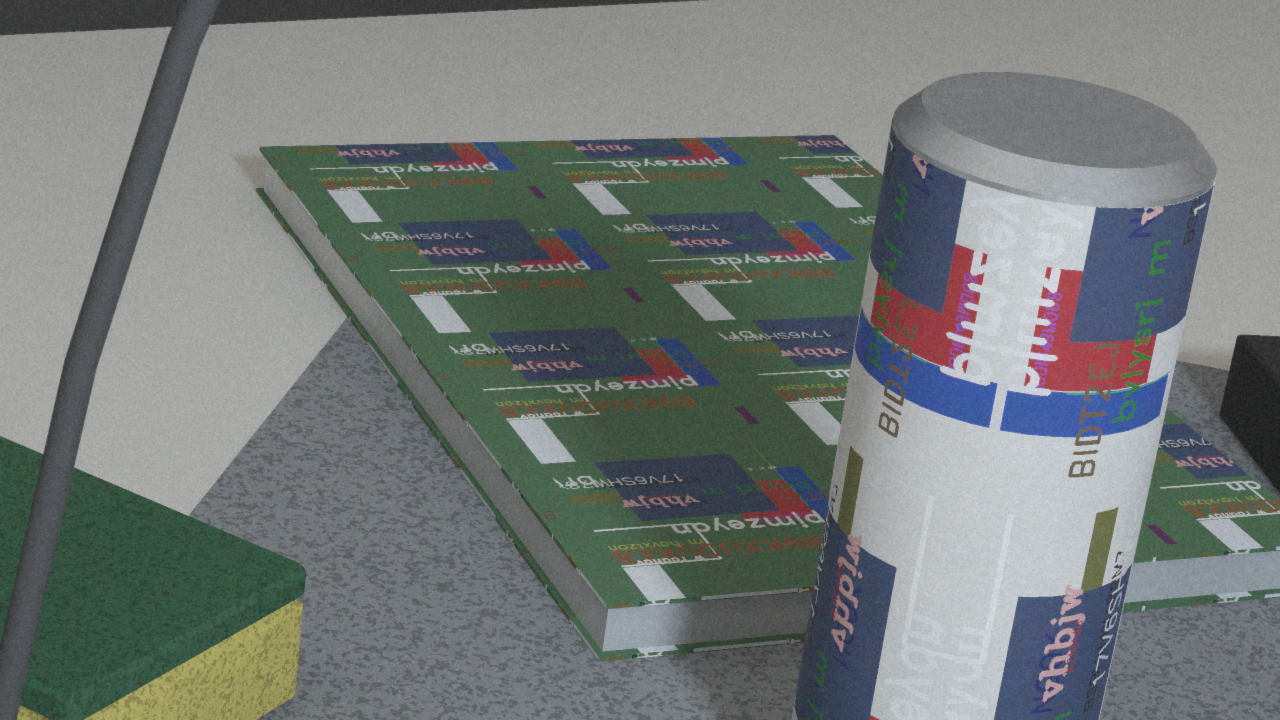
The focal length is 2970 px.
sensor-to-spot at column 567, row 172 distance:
78 centimeters
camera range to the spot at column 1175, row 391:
73 centimeters
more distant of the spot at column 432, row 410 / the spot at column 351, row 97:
The spot at column 351, row 97
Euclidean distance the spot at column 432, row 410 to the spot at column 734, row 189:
16 centimeters
